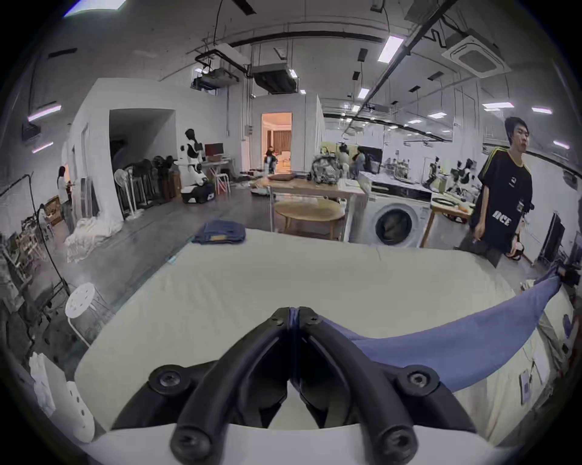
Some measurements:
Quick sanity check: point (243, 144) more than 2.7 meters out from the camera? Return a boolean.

True

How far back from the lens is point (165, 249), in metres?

1.80

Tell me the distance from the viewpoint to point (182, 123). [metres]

3.42

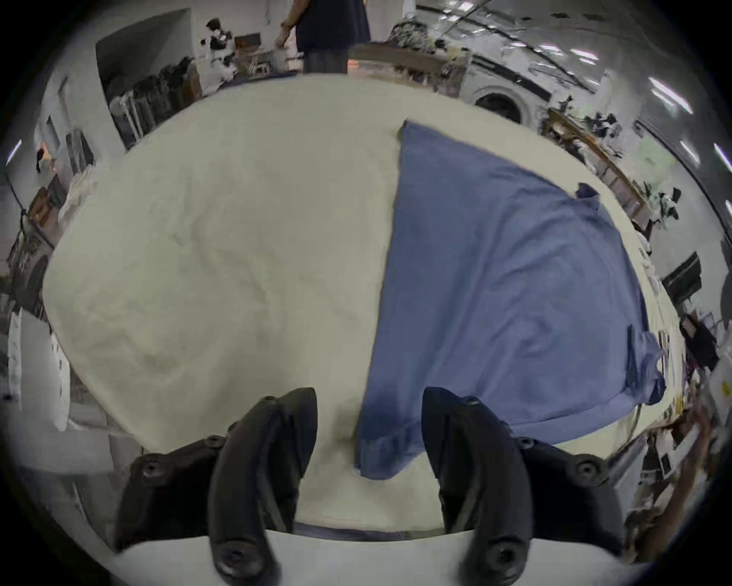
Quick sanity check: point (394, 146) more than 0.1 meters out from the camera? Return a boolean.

True

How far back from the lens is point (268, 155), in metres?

0.22

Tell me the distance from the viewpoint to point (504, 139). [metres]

0.39

